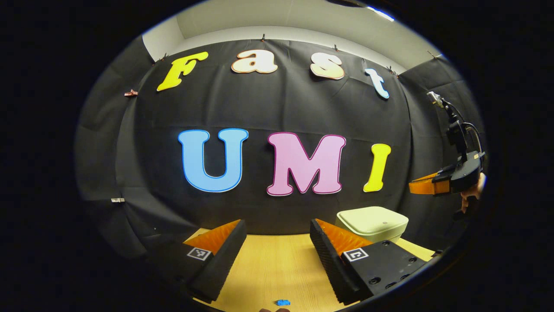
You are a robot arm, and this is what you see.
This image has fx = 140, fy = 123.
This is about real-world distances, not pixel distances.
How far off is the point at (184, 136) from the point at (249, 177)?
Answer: 36.9 centimeters
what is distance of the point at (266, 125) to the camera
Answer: 56.2 centimeters
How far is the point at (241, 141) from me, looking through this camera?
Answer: 54.7 centimeters
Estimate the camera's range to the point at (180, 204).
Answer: 55.9 centimeters
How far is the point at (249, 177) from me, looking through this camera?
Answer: 57.7 centimeters
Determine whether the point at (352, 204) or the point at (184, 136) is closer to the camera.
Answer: the point at (184, 136)
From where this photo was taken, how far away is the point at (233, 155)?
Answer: 54.5 centimeters
